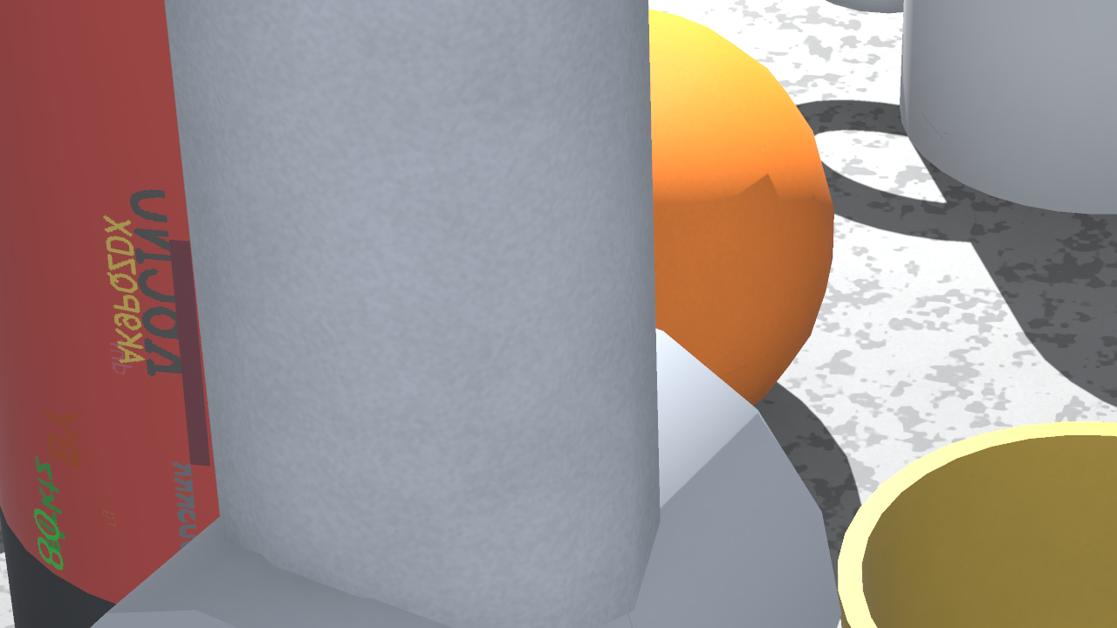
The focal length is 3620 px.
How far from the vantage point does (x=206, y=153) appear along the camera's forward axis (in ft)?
1.115

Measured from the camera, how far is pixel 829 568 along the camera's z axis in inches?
15.64

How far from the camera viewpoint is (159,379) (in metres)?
0.522

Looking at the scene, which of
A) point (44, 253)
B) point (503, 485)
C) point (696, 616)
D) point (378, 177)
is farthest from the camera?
point (44, 253)

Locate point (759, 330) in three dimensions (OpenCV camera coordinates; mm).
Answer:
(34, 3, 611)

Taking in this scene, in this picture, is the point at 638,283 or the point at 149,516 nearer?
the point at 638,283

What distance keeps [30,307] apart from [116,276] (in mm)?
20

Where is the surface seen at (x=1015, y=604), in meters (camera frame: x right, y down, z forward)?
(0.061, 0.039, 0.484)

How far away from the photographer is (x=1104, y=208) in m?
0.707

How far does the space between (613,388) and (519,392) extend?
1.3 cm

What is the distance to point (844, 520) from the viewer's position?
0.629m

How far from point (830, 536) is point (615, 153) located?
0.293 m

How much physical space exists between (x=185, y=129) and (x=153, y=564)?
0.209 meters

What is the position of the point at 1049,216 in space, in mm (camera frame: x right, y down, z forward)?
(96, -19, 707)

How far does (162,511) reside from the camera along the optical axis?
0.536 meters

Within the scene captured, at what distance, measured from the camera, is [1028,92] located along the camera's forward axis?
0.696 metres

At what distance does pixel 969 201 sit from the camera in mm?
712

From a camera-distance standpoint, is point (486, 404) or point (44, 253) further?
point (44, 253)

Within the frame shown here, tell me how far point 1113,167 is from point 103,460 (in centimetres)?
24.7

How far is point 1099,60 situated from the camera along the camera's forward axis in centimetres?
68.8

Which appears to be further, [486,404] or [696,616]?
[696,616]

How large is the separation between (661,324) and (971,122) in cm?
13.1

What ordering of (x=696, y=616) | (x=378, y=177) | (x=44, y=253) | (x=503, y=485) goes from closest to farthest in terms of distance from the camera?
(x=378, y=177) → (x=503, y=485) → (x=696, y=616) → (x=44, y=253)
